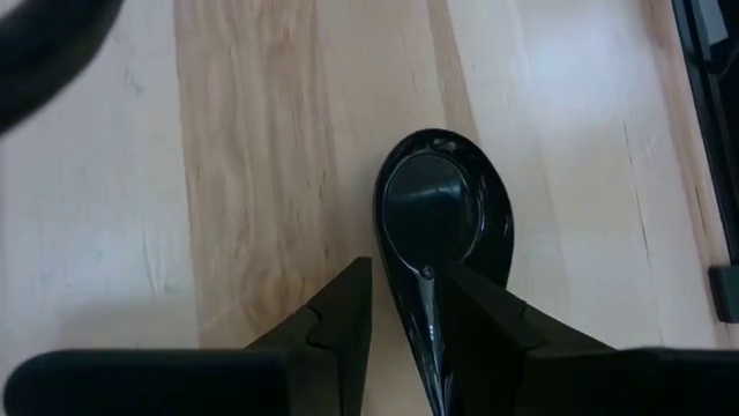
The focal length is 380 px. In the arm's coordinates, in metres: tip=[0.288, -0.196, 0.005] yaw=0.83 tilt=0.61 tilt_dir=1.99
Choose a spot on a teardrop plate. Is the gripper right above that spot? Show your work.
Teardrop plate: at (438, 225)
Going straight down, the gripper lands at: (399, 277)
Error right in the picture ≈ 0.014 m
Error up in the picture ≈ 0.017 m
Picture right, in the arm's axes = (cos(yaw), sin(yaw)) = (cos(0.83), sin(0.83)) = (0.675, 0.738)
Picture up, in the arm's axes = (-sin(yaw), cos(yaw)) = (-0.738, 0.675)
Move = error right × picture right + error up × picture up = 0.014 × (0.675, 0.738) + 0.017 × (-0.738, 0.675) = (-0.003, 0.022) m
Goal = tip + move = (0.288, -0.196) + (-0.003, 0.022) = (0.285, -0.174) m
Distance to move = √((-0.003)² + 0.022²) = 0.022 m
Lined up (within 0.02 m)? 0.022 ≥ 0.02, so no
